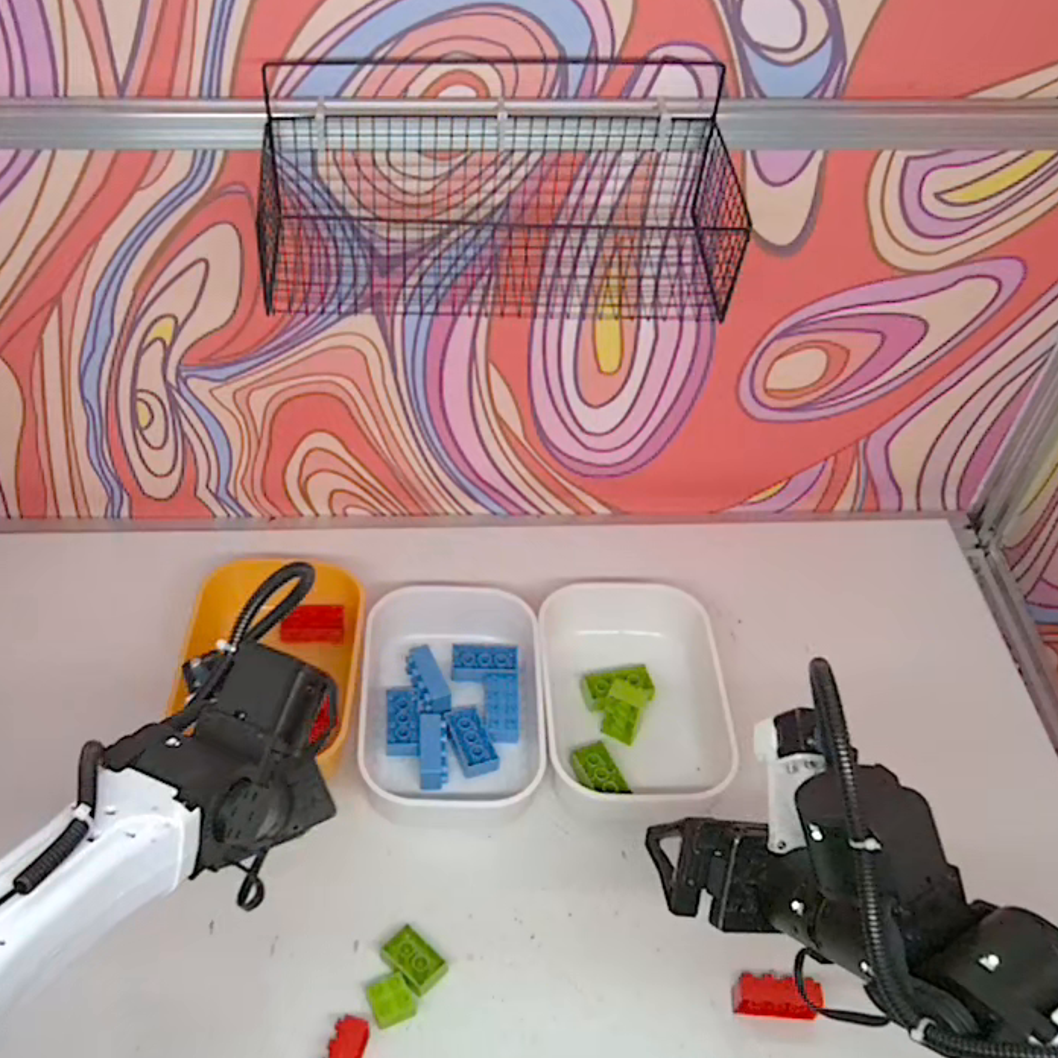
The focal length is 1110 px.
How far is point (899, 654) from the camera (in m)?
1.140
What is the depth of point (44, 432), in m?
1.196
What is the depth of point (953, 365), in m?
1.148
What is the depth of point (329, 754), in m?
0.975
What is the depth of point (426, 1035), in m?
0.881
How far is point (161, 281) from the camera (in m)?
1.065
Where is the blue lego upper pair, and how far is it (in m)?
(429, 678), 1.078 m
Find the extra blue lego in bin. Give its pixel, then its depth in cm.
(505, 693), 107.8 cm
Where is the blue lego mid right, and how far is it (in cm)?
(467, 662), 108.8 cm
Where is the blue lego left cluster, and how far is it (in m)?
(402, 710), 1.050 m
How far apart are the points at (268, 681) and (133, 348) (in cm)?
56.6
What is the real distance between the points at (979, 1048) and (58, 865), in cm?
46.4
